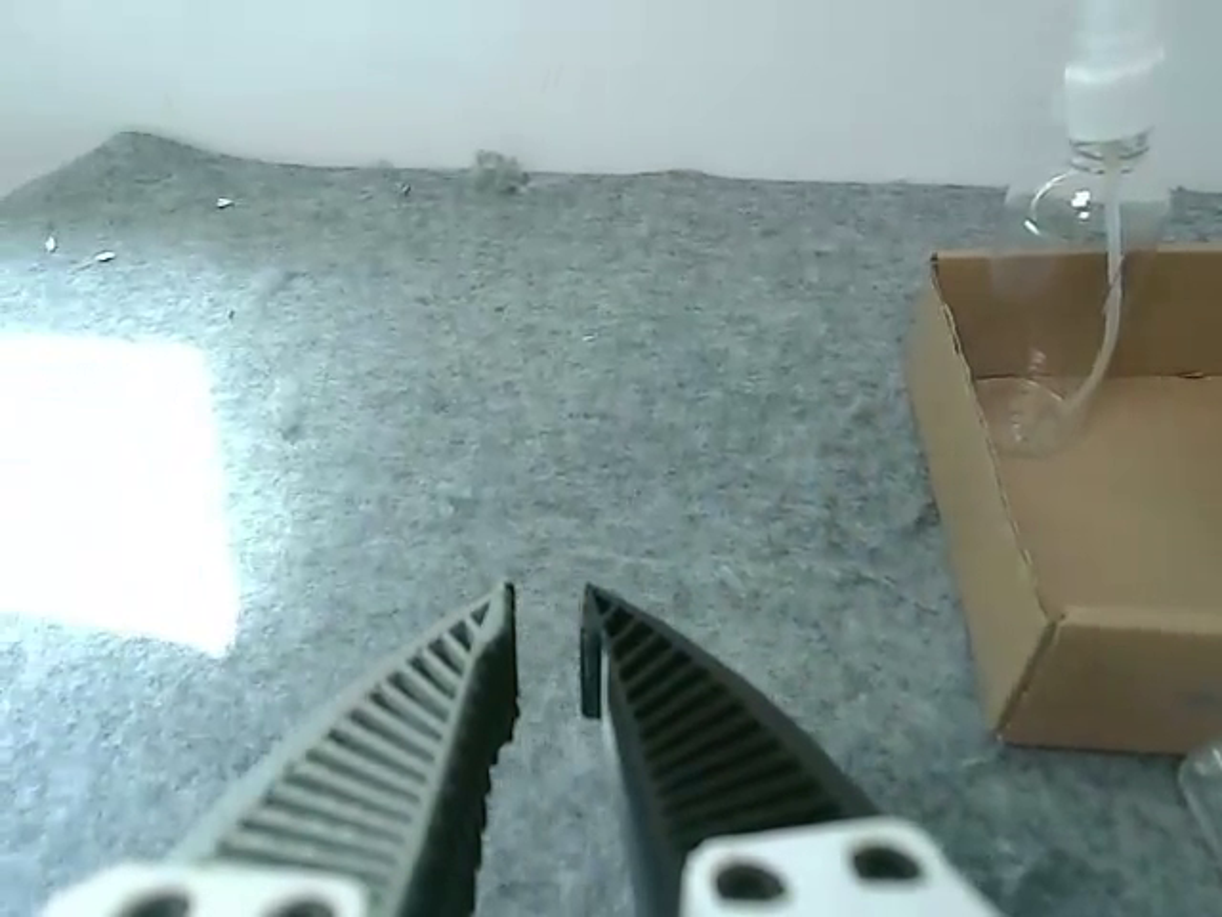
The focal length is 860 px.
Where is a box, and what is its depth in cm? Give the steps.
Position in the image: (993, 497)
Opposite edges: (1064, 253), (1064, 747)
Size in pixels = 747 − 253 = 494 px
True size ≈ 13.9 cm
Depth = focal length × true size / size in pixels = 860 × 13.9 / 494 = 24.2 cm
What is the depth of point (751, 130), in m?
0.444
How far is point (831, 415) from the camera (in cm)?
31.7
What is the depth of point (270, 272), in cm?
42.6
